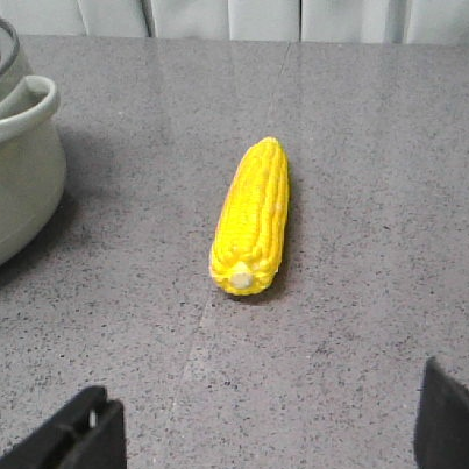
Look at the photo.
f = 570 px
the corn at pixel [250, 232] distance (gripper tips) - 0.269 meters
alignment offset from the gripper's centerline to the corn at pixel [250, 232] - left: 0.008 meters, down: 0.041 meters
